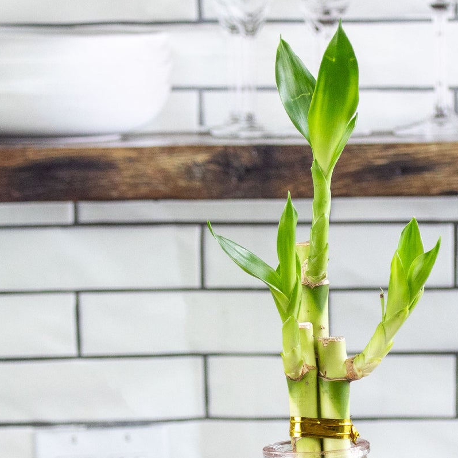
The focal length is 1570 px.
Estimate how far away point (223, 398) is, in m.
1.184
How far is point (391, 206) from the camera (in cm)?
117.3
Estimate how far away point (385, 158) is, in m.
0.980
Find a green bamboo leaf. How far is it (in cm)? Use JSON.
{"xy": [334, 102], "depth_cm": 72.1}
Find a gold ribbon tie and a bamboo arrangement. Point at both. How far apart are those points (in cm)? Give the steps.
Gold ribbon tie: at (322, 428), depth ≈ 76.3 cm
Bamboo arrangement: at (309, 266), depth ≈ 75.9 cm
Gap across the image ≈ 7.9 cm
Depth gap = 76.3 - 75.9 = 0.4 cm
Distance = √(gap across the image² + depth gap²) = √(7.9² + 0.4²) = 7.9 cm
